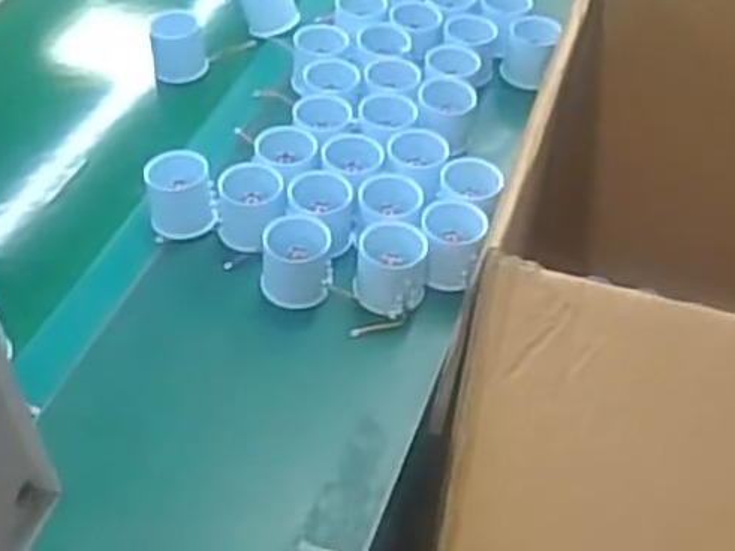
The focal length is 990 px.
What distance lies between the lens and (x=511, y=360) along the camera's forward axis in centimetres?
58.1

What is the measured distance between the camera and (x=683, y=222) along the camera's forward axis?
4.194 feet

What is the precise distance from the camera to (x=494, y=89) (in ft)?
3.35

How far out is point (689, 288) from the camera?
1.31 meters

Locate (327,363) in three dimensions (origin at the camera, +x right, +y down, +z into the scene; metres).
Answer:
(-0.031, 0.067, 0.754)

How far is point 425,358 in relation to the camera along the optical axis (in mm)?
746

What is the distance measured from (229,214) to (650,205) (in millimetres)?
684

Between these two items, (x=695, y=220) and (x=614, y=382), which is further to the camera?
(x=695, y=220)

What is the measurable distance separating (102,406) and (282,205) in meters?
0.21

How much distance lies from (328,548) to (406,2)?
59.6 cm

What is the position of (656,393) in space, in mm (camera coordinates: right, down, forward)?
(164, 67, 564)

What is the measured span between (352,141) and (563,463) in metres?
0.38

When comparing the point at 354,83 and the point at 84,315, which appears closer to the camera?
the point at 84,315

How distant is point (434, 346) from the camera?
75.3 cm

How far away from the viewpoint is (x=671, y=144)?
48.97 inches

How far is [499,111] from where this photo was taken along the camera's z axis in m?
1.03

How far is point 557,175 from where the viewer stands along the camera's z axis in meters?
1.01

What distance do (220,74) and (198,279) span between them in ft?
1.05

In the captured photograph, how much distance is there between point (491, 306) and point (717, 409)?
0.453 ft

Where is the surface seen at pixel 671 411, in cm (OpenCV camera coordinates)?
(17.2, 7.7, 56.5)

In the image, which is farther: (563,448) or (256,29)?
(256,29)

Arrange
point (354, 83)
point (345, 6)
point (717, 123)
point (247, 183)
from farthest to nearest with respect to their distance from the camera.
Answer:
point (717, 123) → point (345, 6) → point (354, 83) → point (247, 183)

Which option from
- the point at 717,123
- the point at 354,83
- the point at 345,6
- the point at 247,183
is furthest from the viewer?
the point at 717,123
